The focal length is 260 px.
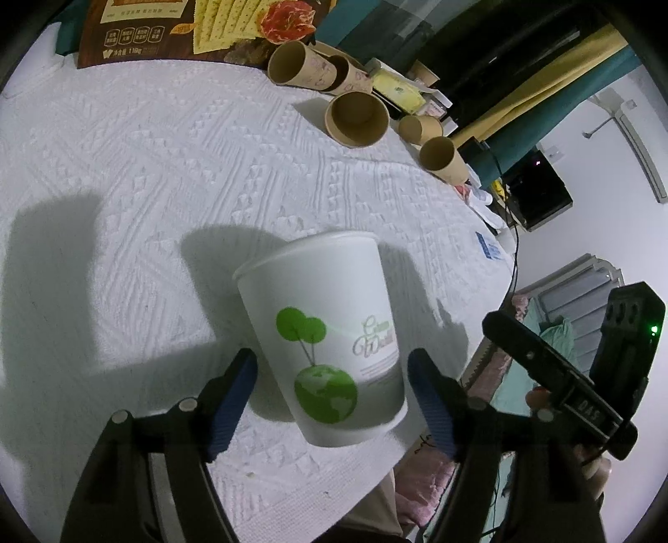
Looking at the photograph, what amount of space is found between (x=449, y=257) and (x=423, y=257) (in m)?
0.064

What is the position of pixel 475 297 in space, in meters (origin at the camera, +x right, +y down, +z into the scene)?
(0.194, 0.017, 0.307)

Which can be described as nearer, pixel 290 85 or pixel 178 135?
pixel 178 135

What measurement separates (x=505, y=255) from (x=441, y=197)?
0.861ft

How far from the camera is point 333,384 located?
0.091 m

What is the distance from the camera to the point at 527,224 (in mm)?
1387

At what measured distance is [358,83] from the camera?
0.322 metres

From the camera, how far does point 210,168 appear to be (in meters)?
0.161

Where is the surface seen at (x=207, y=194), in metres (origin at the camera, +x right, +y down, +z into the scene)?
(-0.083, -0.061, 0.152)

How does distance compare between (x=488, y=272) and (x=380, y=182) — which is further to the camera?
(x=488, y=272)

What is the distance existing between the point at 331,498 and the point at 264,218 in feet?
0.618

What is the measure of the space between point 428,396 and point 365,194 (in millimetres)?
215

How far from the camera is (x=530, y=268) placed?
166.0 cm

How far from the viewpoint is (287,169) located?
0.676 feet

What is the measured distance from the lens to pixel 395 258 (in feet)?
0.778

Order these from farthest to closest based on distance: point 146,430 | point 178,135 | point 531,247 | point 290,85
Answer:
point 531,247
point 290,85
point 178,135
point 146,430

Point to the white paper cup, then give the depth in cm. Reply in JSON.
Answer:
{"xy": [322, 338], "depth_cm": 9.1}

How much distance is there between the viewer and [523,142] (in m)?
0.722
